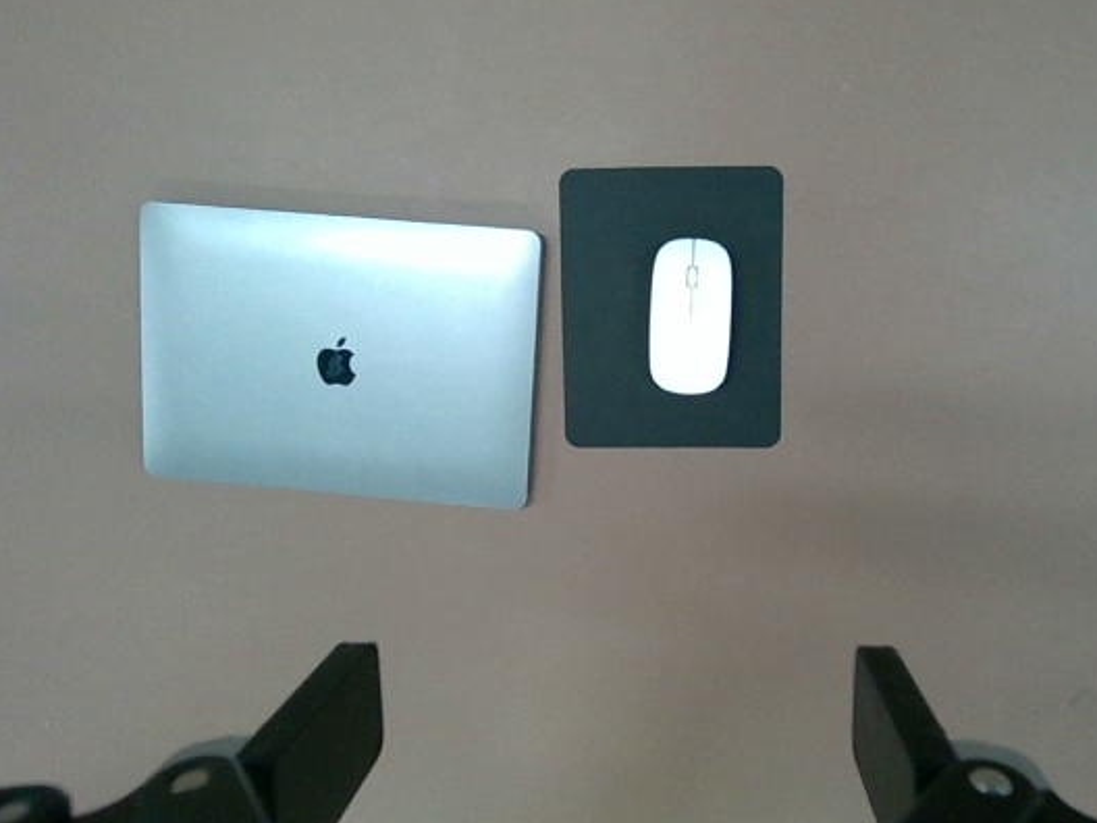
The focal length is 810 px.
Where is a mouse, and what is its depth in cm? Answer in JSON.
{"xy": [692, 316], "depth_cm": 58.8}
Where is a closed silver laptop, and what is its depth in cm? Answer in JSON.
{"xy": [339, 381], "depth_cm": 61.1}
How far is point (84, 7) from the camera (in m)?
0.585
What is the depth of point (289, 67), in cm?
58.6
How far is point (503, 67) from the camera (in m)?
0.581
